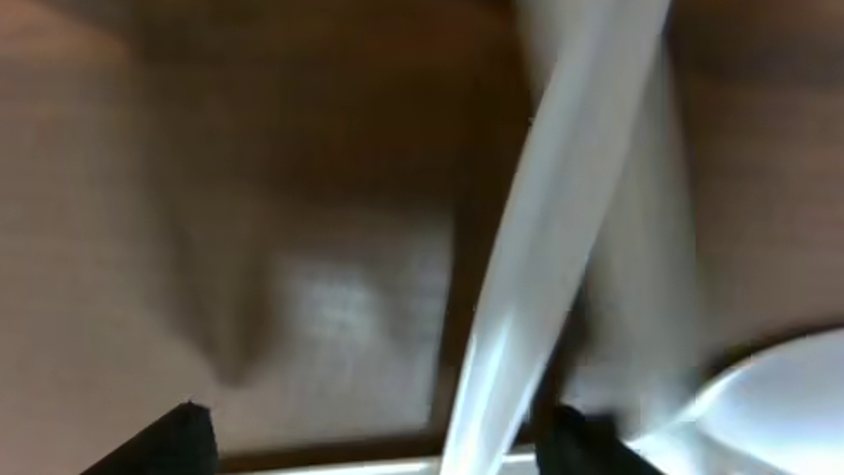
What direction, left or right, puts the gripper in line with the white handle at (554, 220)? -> Right, no doubt.
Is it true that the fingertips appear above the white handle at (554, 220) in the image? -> No.
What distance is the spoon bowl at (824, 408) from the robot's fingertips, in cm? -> Looks like 7.2 centimeters.
